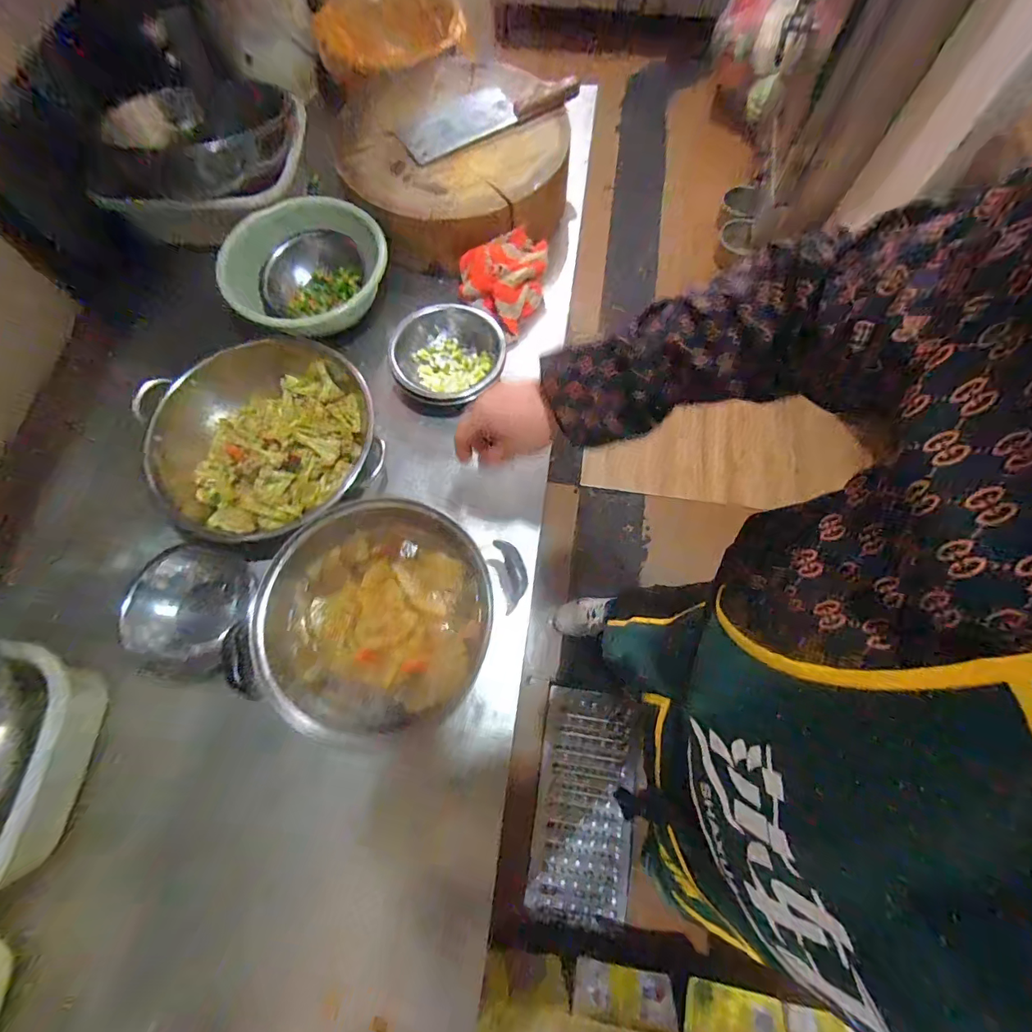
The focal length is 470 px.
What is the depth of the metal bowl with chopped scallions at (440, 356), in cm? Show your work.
Edge pixels: (387, 354), (506, 354)
Real size ≈ 17.3 cm
Apparent size = 506 - 387 = 119 px
Depth = focal length * real size / apparent size = 470 * 17.3 / 119 = 68.3 cm
